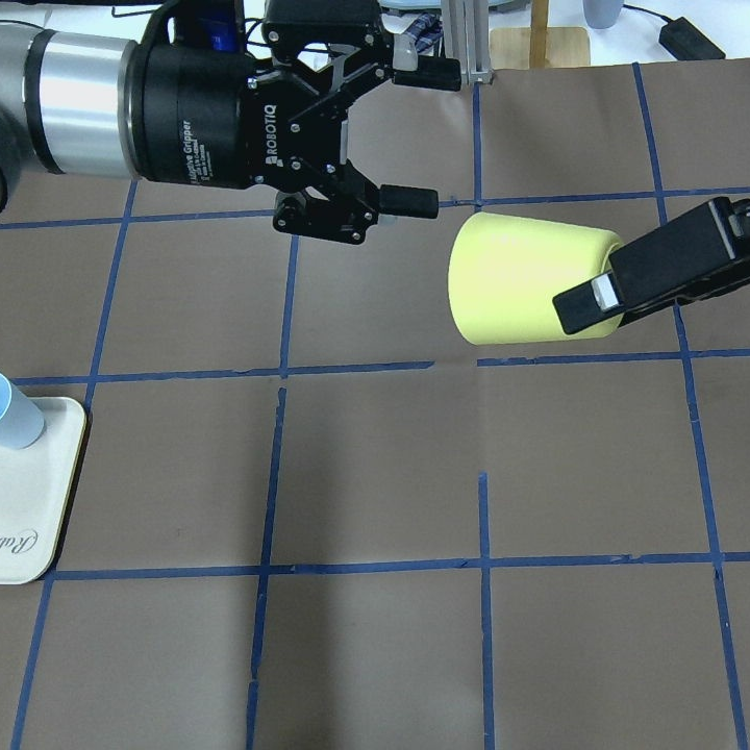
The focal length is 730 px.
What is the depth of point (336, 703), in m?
0.737
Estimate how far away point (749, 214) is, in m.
0.316
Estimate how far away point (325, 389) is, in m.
0.878
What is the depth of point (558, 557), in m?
0.782
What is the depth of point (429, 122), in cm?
104.4
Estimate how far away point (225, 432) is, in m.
0.867
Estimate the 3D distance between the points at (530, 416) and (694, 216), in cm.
56.2
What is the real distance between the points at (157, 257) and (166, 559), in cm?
41.2
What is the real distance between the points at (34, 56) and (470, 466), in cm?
57.9
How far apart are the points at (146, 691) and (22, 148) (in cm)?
58.5
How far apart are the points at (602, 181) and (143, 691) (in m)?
0.817
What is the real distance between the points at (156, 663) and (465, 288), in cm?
59.6
